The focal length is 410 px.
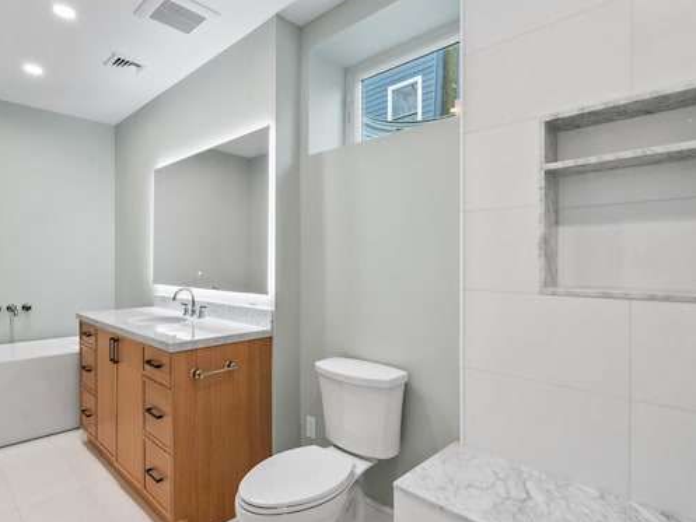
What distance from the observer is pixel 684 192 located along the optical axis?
116 cm

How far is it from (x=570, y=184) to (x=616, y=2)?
52 cm

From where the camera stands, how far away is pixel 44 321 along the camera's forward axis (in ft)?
11.1

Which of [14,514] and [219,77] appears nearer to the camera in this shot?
[14,514]

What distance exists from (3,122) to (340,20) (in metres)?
2.96

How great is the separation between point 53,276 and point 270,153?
2.55m

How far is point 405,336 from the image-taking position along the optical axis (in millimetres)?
1853

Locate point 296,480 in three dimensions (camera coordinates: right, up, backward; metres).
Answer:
(-0.20, -0.82, -1.50)

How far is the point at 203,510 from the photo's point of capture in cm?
185

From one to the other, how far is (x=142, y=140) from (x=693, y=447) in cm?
382

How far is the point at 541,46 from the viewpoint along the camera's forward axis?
1.37m

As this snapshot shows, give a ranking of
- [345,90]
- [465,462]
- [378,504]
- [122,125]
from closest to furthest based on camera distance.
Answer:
[465,462] → [378,504] → [345,90] → [122,125]

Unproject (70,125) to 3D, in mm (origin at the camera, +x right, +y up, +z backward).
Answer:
(-2472, 1208, -3542)

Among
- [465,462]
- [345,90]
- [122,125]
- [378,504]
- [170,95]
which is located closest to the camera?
[465,462]

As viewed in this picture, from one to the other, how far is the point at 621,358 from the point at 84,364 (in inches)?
120

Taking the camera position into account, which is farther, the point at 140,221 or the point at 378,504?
the point at 140,221

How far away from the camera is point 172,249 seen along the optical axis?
3.00 meters

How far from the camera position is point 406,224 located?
185 cm

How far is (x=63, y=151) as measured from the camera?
3501mm

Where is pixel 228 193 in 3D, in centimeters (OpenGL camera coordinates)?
(-75, 42, -253)

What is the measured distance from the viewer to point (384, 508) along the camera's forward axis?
6.27 feet

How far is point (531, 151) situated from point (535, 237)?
11.2 inches
